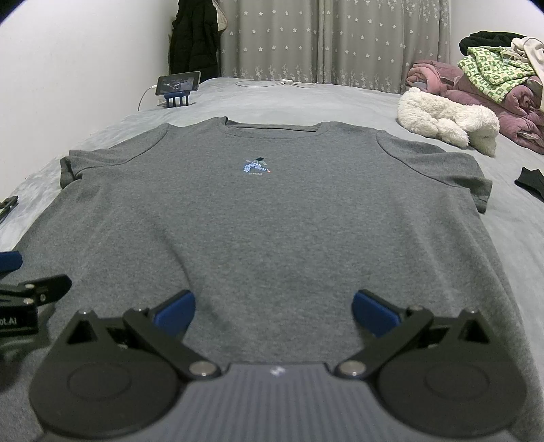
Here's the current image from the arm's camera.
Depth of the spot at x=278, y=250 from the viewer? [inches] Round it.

Looks like 7 inches.

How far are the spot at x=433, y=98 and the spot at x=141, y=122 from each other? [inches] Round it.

My estimate is 29 inches.

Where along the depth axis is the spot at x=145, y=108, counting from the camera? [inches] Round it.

I'd say 63 inches.

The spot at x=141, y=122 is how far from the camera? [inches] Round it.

Roughly 21 inches from the viewpoint.

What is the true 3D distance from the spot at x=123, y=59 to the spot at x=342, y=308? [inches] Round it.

Somewhere around 76 inches.

